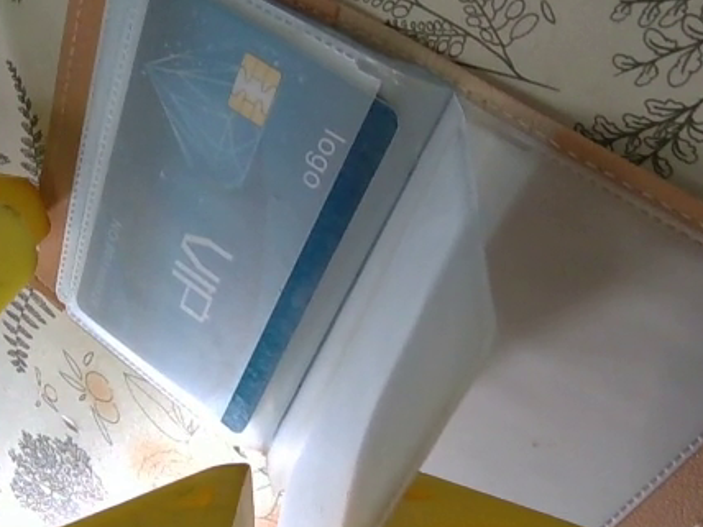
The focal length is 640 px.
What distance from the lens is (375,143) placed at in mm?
109

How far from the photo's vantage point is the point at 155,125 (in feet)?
0.417

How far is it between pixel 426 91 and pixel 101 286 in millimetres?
93

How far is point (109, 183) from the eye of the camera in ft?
0.455

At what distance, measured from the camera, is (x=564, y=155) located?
0.107 meters

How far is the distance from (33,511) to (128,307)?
0.434 ft

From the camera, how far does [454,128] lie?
107 mm

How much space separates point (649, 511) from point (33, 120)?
16.3 cm

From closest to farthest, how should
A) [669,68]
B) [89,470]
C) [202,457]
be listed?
[669,68], [202,457], [89,470]

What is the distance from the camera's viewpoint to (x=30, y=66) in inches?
5.99

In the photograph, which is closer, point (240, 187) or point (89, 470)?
point (240, 187)

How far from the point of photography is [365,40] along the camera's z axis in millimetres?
115

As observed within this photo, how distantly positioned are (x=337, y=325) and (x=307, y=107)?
4.2 cm

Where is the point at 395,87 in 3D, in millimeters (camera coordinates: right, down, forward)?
(7, -29, 105)

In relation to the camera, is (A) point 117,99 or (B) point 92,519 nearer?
(B) point 92,519

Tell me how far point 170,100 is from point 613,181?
0.268 ft

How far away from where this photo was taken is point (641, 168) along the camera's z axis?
10.5 centimetres

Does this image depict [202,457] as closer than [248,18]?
No

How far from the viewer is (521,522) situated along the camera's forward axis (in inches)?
2.87

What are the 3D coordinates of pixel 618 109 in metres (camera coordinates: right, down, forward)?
(0.042, -0.024, 0.103)

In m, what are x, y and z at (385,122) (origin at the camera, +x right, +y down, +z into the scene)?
(0.005, -0.023, 0.107)

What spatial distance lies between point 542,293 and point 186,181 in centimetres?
7.1

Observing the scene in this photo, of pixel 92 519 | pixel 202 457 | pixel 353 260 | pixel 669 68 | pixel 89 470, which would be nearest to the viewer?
pixel 92 519
